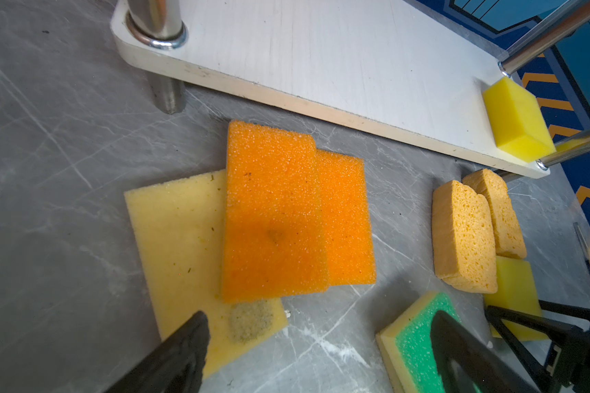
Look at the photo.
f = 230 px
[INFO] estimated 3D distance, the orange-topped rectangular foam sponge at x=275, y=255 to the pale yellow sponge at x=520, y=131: 30.6 centimeters
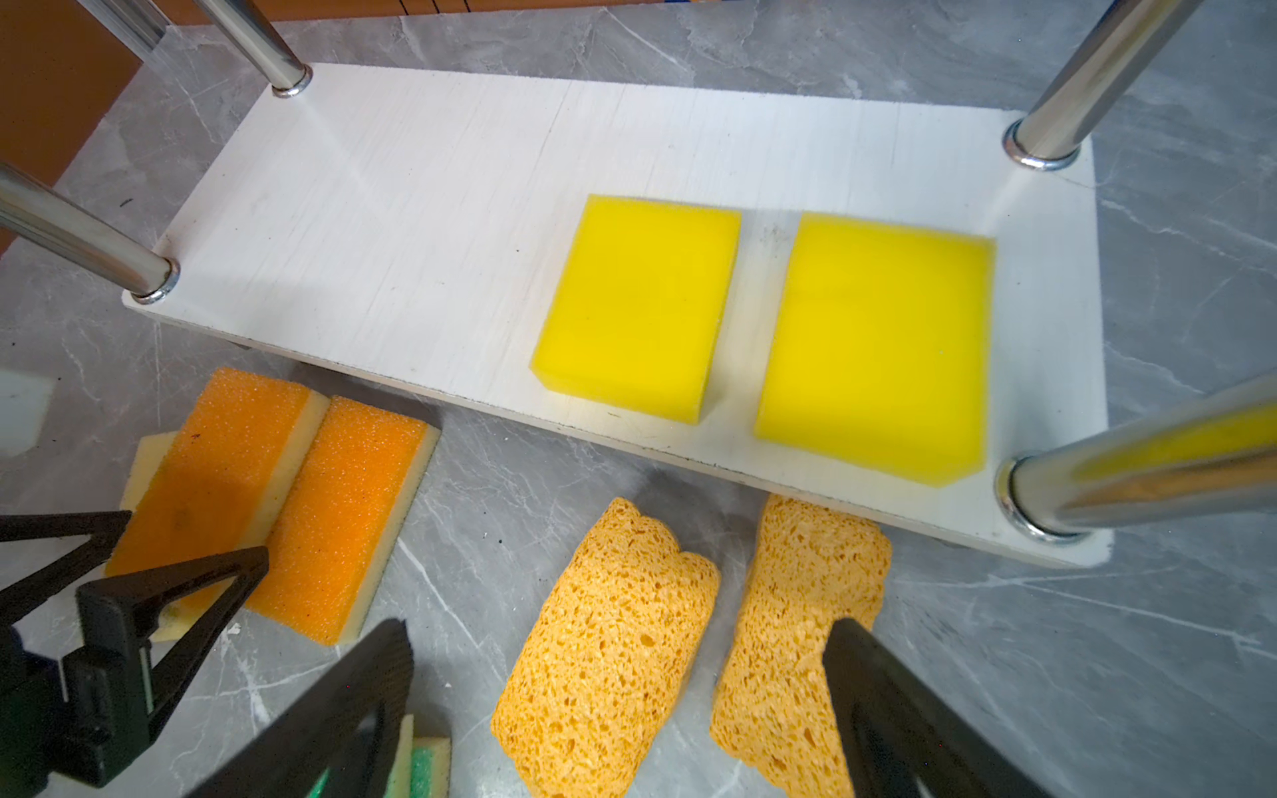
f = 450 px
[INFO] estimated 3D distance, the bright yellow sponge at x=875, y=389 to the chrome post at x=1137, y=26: 15.5 centimeters
